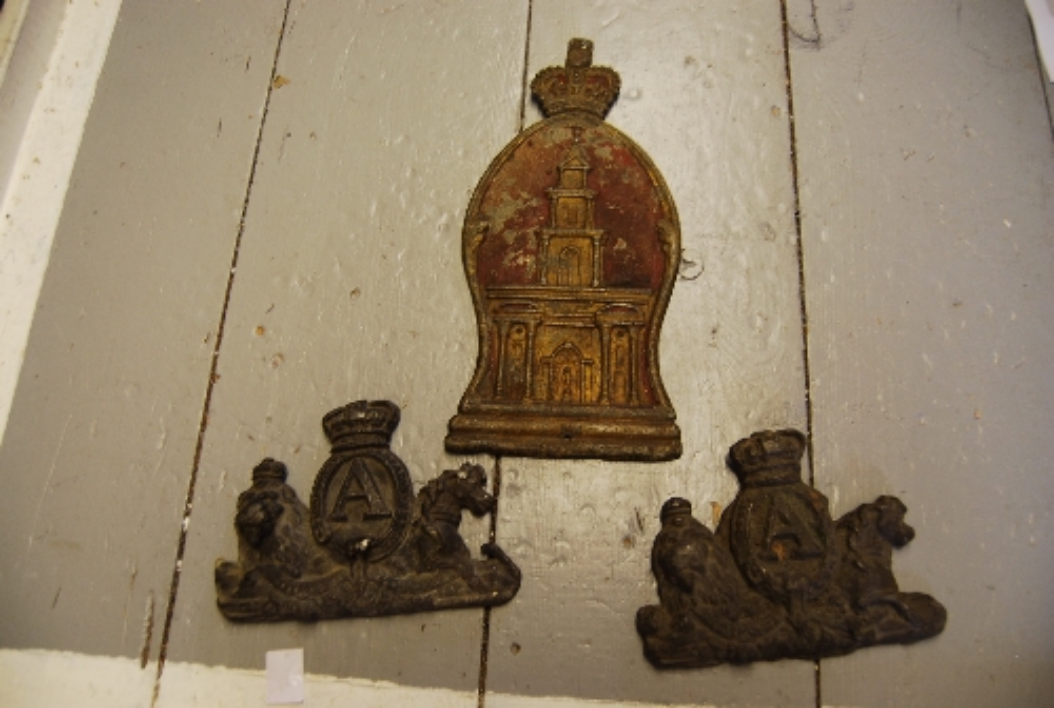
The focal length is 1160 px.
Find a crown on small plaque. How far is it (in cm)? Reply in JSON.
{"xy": [576, 85], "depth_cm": 81.1}
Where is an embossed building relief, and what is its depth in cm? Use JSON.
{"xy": [570, 285], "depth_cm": 75.4}
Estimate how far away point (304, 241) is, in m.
0.810
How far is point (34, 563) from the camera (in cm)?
74.8
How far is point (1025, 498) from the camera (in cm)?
71.7
